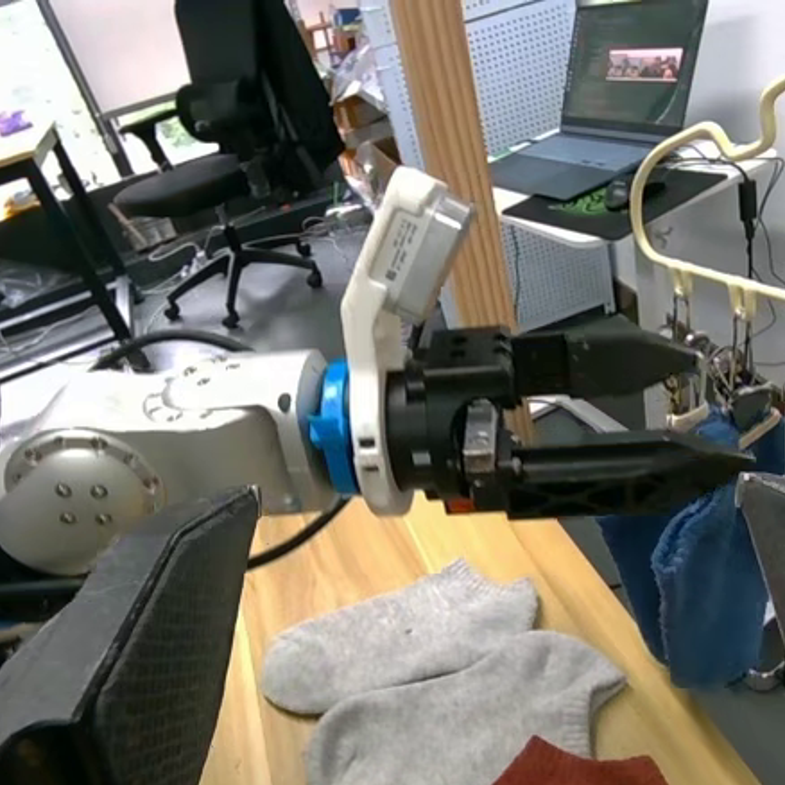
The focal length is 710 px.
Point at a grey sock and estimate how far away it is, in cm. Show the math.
Location: (411, 748)
Opposite edges: (309, 782), (620, 672)
Apparent size = sqrt((620 - 309)**2 + (782 - 672)**2) = 330 px
True size ~ 18.3 cm
Depth = focal length * true size / apparent size = 710 * 18.3 / 330 = 39.4 cm
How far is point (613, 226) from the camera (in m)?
1.021
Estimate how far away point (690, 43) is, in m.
1.105
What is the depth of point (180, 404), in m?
0.231
